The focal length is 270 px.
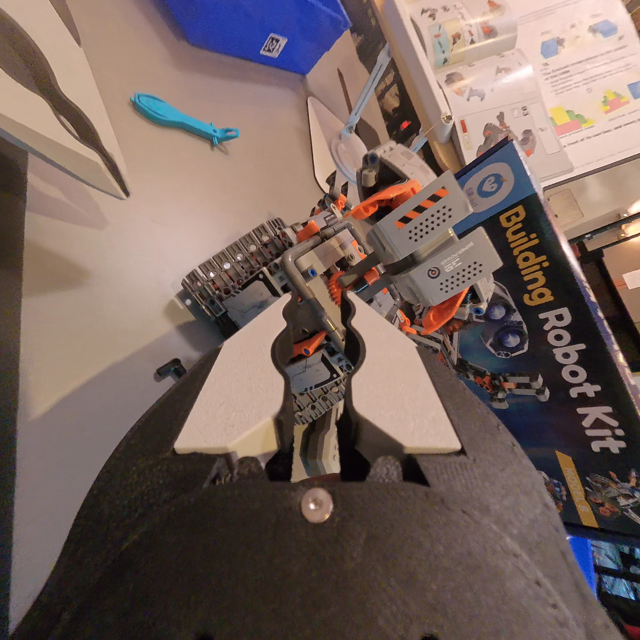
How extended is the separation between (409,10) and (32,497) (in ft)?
1.98

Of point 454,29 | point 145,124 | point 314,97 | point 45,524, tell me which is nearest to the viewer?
point 45,524

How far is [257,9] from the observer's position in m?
0.33

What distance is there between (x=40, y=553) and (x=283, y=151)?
1.471ft

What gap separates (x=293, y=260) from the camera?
161 mm

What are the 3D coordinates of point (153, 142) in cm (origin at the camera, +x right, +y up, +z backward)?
(-15.7, 16.7, -25.2)

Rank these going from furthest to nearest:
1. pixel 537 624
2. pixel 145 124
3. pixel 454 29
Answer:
pixel 454 29 > pixel 145 124 > pixel 537 624

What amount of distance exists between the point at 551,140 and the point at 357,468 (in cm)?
45.3

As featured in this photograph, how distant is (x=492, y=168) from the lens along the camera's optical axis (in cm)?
25.7

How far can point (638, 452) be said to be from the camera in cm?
17.2

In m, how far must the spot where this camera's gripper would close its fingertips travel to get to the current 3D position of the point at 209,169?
0.23

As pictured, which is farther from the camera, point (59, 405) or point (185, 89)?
point (185, 89)

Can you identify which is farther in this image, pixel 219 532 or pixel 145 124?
pixel 145 124

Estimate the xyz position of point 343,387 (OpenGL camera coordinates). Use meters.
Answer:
(0.020, -0.057, -0.225)

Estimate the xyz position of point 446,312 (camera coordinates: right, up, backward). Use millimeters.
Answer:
(72, 4, -153)

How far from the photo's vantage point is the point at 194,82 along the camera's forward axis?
31.1cm

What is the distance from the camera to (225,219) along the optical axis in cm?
28.0

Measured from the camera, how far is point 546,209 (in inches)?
8.75

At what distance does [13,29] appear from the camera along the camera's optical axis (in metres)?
0.11

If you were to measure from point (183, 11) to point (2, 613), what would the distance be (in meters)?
0.50

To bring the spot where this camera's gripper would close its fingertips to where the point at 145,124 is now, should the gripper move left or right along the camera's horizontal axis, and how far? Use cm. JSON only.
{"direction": "left", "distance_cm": 16.4}

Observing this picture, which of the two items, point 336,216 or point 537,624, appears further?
point 336,216

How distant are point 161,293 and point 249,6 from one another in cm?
36.7

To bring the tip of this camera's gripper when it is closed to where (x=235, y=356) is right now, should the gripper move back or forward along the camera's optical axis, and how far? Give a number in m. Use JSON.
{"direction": "back", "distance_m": 0.063}

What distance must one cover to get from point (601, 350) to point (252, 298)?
0.24m

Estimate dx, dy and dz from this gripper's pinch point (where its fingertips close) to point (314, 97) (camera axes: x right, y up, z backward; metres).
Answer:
(-0.011, 0.394, -0.340)

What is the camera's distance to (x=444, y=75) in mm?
344
